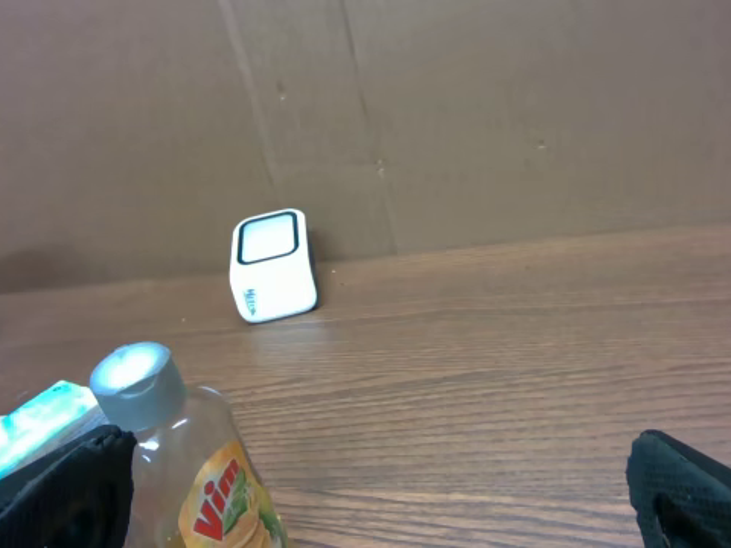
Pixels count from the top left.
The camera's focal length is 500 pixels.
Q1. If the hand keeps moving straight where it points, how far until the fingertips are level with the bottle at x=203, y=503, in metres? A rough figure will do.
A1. It's 0.08 m.

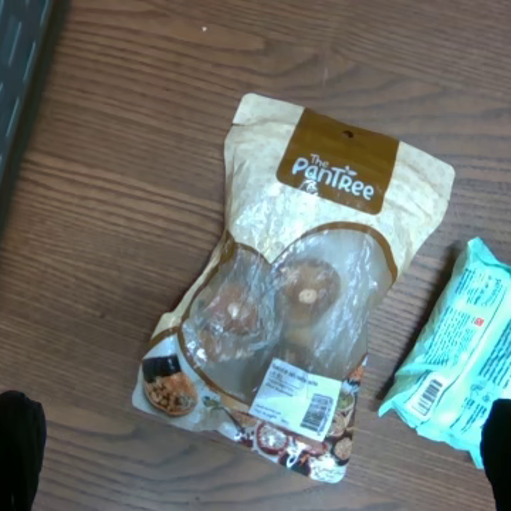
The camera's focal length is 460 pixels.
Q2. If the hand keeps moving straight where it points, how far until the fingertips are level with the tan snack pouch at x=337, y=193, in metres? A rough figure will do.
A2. It's 0.20 m.

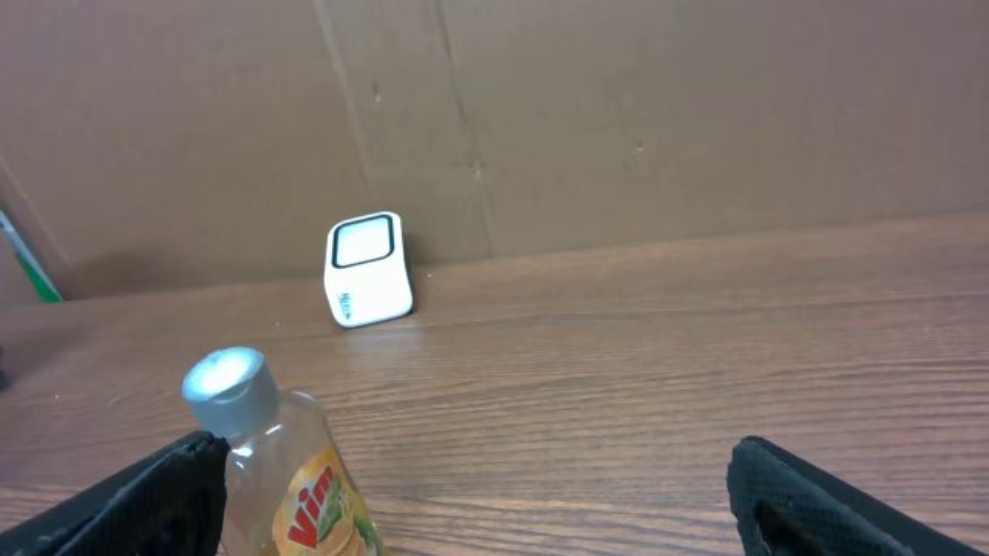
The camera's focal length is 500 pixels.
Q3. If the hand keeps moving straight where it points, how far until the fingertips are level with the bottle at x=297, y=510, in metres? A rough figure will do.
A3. It's 0.08 m.

